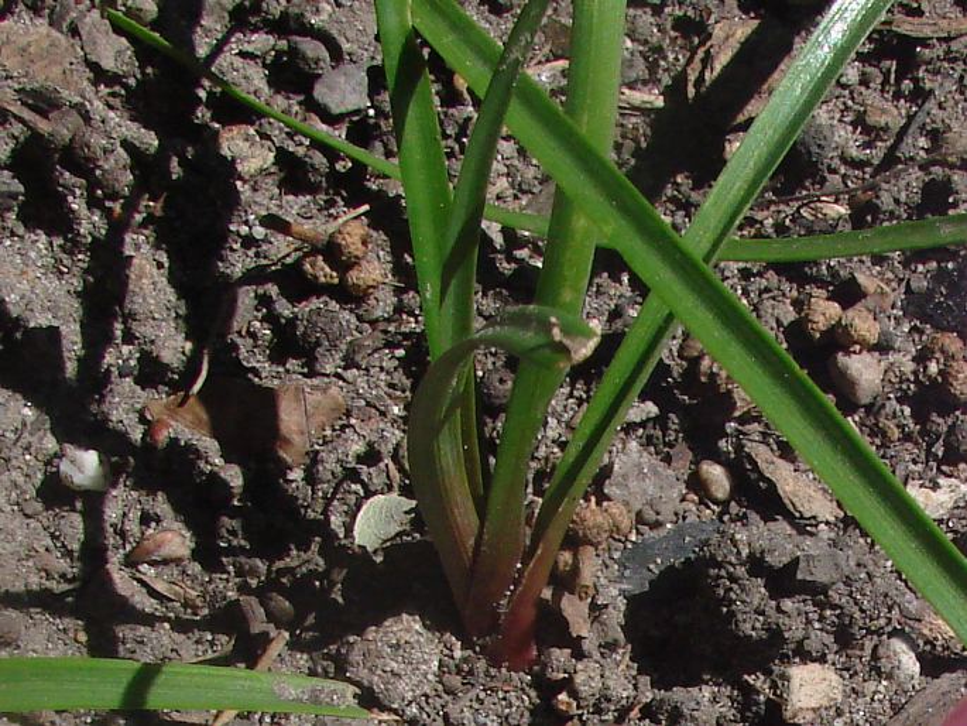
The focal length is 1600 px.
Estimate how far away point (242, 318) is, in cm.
35.4
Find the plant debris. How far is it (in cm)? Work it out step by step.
Position in the image: (246, 408)
Edge pixels: (147, 414), (338, 418)
Size in pixels = √((338 − 147)² + (418 − 414)²) = 191 px
Physical size ≈ 4.2 cm
Depth = focal length × physical size / size in pixels = 1600 × 4.2 / 191 = 35.2 cm
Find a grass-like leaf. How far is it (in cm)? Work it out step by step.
Position in the image: (443, 406)
Edge pixels: (427, 524), (531, 307)
Size in pixels = √((531 − 427)² + (524 − 307)²) = 241 px
Physical size ≈ 4.5 cm
Depth = focal length × physical size / size in pixels = 1600 × 4.5 / 241 = 29.9 cm
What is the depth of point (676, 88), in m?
0.390
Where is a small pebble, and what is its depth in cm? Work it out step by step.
Position in the image: (161, 547)
Edge pixels: (127, 555), (189, 544)
Size in pixels = √((189 − 127)² + (555 − 544)²) = 63 px
Physical size ≈ 1.3 cm
Depth = focal length × physical size / size in pixels = 1600 × 1.3 / 63 = 33.0 cm
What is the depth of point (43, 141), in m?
0.341
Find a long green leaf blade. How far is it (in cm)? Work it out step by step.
Position in the image: (250, 99)
Edge pixels: (103, 12), (394, 178)
Size in pixels = √((394 − 103)² + (178 − 12)²) = 335 px
Physical size ≈ 7.0 cm
Depth = focal length × physical size / size in pixels = 1600 × 7.0 / 335 = 33.4 cm
